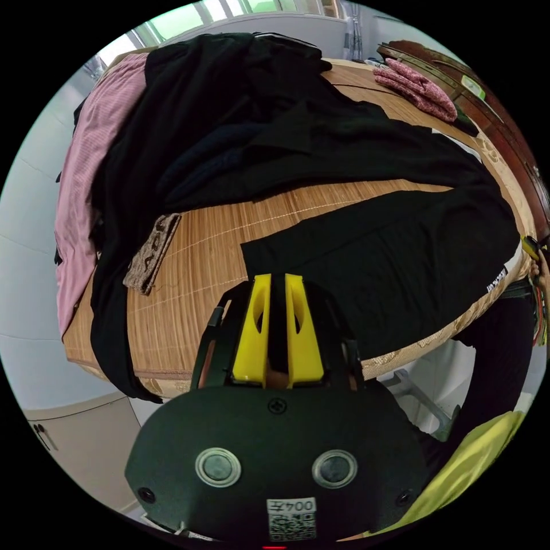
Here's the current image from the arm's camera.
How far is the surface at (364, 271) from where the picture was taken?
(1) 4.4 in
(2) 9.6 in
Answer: (2) 9.6 in
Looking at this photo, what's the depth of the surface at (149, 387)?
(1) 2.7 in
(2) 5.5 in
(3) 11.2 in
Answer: (3) 11.2 in
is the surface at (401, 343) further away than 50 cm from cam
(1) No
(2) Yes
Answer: (1) No
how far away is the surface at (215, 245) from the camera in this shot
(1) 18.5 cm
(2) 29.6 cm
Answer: (2) 29.6 cm
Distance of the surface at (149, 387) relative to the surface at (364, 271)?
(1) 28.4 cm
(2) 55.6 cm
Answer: (2) 55.6 cm
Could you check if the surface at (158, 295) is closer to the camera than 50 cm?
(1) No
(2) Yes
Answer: (2) Yes
